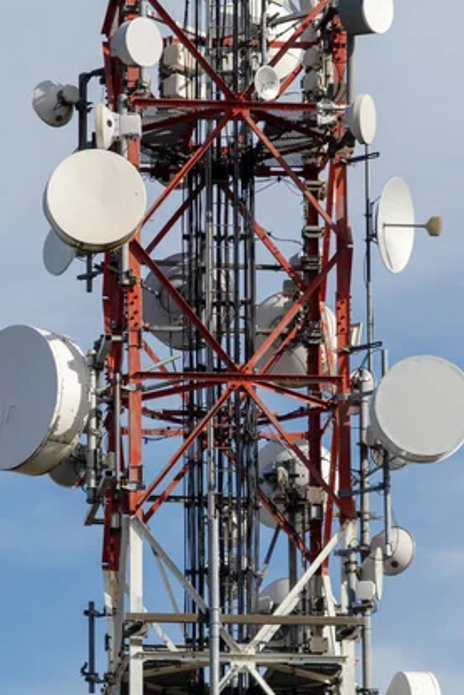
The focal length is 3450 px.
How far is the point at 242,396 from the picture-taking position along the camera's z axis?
63375 millimetres

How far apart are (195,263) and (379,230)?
379 cm

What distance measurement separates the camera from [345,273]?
209 feet

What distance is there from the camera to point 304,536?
213 feet

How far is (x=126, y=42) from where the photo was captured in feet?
204

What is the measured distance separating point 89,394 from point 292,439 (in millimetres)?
5402

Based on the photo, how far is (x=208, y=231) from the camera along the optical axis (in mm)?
63749

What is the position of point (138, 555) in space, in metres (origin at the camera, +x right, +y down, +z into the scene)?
(-1.66, 3.67, 60.88)

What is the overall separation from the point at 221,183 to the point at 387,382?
5721 millimetres

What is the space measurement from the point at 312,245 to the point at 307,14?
14.3 feet

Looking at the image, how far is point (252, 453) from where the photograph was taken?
63.2 m

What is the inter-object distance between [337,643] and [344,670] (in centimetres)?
67

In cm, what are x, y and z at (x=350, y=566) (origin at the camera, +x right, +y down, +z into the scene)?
(214, 395, 6208)

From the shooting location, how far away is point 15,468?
61.6m

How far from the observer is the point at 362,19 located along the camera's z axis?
6298 cm

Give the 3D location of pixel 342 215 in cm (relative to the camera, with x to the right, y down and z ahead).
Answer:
(204, -244, 6372)

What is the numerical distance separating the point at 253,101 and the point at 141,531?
27.1 ft

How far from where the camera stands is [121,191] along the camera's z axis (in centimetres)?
6118
